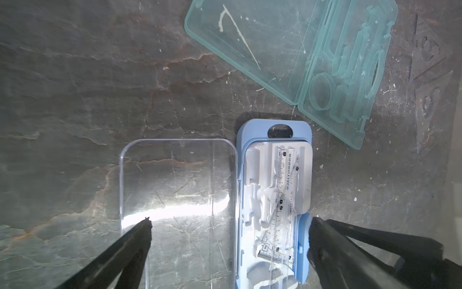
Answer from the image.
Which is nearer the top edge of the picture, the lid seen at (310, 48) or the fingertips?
the lid seen at (310, 48)
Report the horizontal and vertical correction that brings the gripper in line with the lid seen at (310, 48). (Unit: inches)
right: 4.2 inches / up: 3.6 inches
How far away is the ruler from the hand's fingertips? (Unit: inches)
5.2 inches
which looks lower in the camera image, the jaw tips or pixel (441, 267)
pixel (441, 267)
